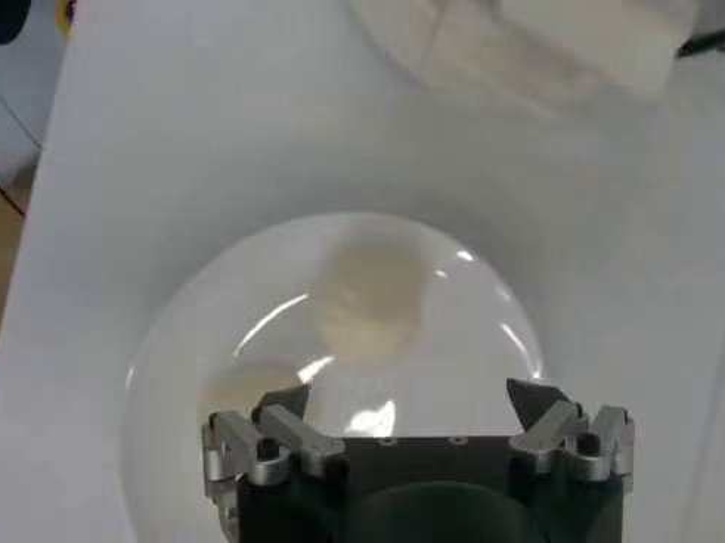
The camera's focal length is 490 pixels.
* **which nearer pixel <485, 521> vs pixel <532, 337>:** pixel <485, 521>
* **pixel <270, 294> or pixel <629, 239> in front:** pixel <270, 294>
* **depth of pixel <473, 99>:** 38.6 cm
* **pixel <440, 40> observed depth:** 37.7 cm
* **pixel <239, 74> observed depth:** 34.8 cm
